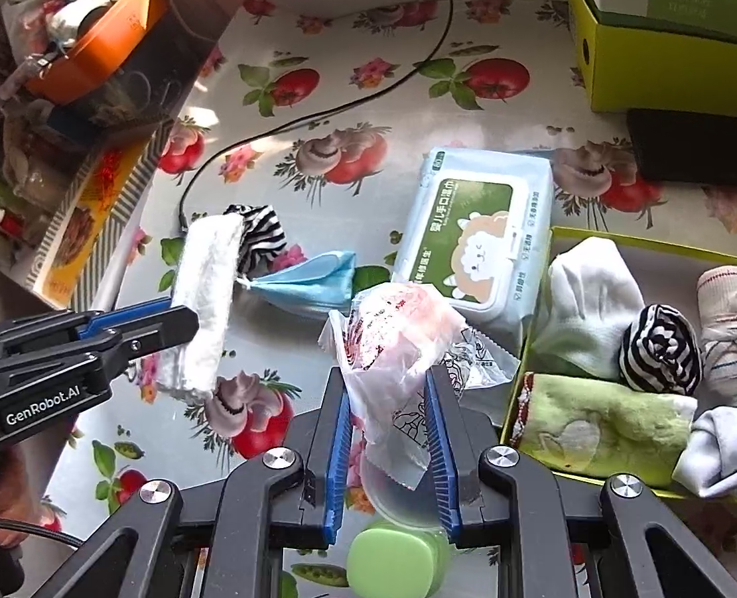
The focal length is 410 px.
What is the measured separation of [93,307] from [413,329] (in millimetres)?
515

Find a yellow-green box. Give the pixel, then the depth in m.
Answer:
[698,42], 0.186 m

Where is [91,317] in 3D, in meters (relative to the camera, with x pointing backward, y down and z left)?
(-0.180, 0.012, 0.147)

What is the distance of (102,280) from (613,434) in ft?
1.917

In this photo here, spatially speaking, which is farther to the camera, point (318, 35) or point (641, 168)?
point (318, 35)

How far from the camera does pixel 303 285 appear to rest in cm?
31.0

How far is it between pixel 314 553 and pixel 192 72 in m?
0.719

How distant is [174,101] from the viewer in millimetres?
574

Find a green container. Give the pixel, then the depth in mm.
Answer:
(396,566), 184 mm

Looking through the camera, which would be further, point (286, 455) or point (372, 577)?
point (372, 577)

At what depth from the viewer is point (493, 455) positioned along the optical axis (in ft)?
0.260

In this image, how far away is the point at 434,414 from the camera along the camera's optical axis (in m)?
0.098

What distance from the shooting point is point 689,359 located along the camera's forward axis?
0.193 m

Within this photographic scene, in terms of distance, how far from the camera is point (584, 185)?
28.0 centimetres

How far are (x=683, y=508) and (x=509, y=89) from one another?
38.2cm

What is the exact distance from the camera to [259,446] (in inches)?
11.96

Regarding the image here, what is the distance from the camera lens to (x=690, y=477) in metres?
0.153

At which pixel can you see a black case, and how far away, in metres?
(708, 148), 0.236 metres

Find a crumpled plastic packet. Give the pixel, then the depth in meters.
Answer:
(396, 347), 0.121 meters

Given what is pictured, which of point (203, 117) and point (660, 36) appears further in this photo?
point (203, 117)

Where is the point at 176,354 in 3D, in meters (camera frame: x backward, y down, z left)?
(-0.205, 0.031, 0.105)
